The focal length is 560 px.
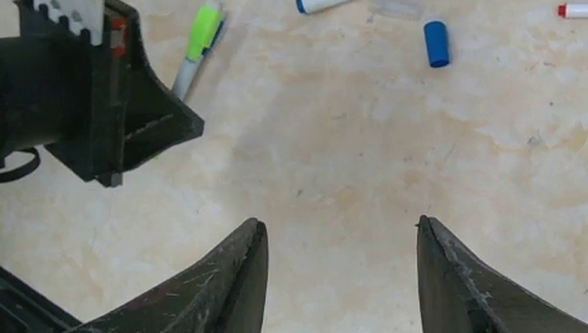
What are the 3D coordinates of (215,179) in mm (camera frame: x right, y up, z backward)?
(-60, -10, -447)

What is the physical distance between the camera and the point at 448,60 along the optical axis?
39.0cm

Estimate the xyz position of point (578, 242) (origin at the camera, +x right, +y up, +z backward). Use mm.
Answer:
(180, -49, -338)

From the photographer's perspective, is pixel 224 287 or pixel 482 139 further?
pixel 482 139

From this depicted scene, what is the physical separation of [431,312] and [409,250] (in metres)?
0.267

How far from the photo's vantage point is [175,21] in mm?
496

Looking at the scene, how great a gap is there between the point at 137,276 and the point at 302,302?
138mm

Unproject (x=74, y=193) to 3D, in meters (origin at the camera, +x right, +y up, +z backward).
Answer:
(-0.183, -0.023, -0.495)

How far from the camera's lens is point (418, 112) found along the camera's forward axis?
397 mm

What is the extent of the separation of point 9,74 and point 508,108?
29.6 cm

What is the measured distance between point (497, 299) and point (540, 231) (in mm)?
290

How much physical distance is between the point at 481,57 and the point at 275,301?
228 mm

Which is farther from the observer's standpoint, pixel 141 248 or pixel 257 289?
pixel 141 248

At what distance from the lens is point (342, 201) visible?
404mm

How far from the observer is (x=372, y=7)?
42.6 centimetres

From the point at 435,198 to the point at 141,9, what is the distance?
0.314 m

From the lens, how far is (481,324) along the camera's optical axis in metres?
0.079

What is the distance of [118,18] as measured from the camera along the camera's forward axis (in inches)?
11.33

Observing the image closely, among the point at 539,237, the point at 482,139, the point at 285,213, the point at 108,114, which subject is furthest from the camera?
the point at 285,213

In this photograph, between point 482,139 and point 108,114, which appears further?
point 482,139

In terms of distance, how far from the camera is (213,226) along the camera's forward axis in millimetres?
439

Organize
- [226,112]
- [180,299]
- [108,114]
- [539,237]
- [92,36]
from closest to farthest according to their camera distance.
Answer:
[180,299]
[92,36]
[108,114]
[539,237]
[226,112]

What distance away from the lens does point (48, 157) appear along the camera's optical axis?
515 mm
